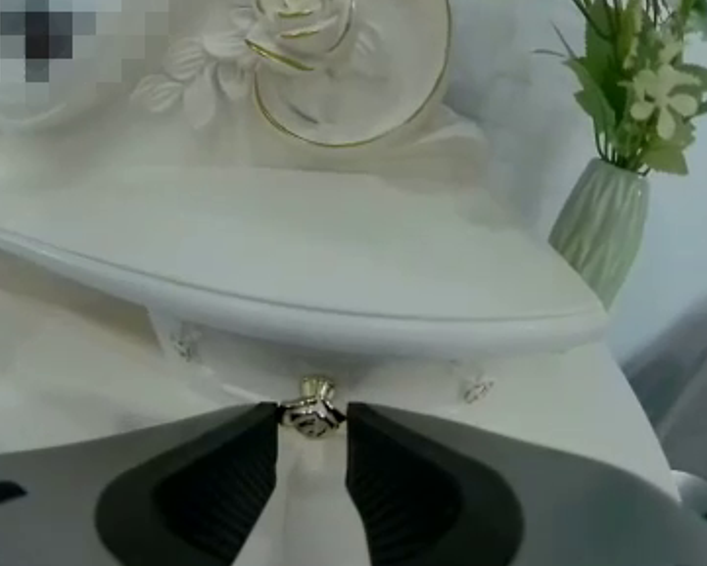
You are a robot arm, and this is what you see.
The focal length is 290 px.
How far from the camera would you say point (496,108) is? Depth: 0.186 m.
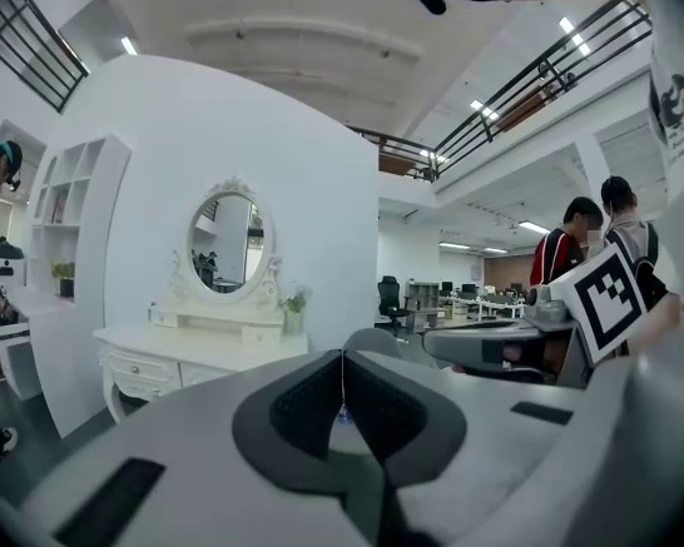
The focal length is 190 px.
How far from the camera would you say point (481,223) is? Depth: 3.995 m.
